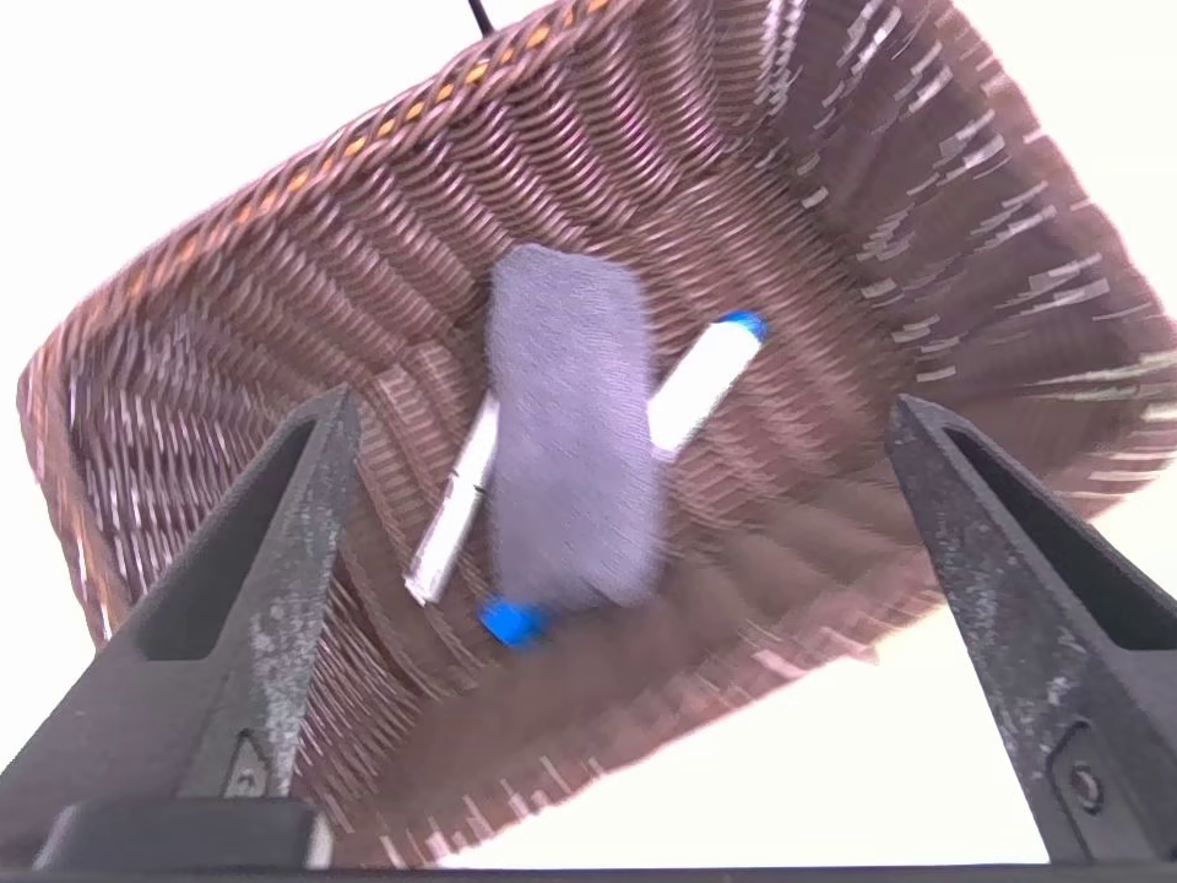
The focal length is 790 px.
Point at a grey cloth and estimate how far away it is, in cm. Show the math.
Position in the image: (575, 494)
Edges: (575, 255), (578, 608)
Size in the image = √((578 − 575)² + (608 − 255)²) = 353 px
Physical size ≈ 13.3 cm
Distance from the camera = focal length × physical size / size in the image = 790 × 13.3 / 353 = 29.8 cm
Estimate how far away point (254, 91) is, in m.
0.381
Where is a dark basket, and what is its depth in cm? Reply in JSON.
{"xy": [787, 149], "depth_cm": 29.9}
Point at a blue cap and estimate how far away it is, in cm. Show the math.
Position in the image: (515, 623)
Edges: (479, 614), (540, 632)
Size in the image = √((540 − 479)² + (632 − 614)²) = 64 px
Physical size ≈ 2.4 cm
Distance from the camera = focal length × physical size / size in the image = 790 × 2.4 / 64 = 29.6 cm
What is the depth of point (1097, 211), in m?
0.203
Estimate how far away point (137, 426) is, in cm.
26.6
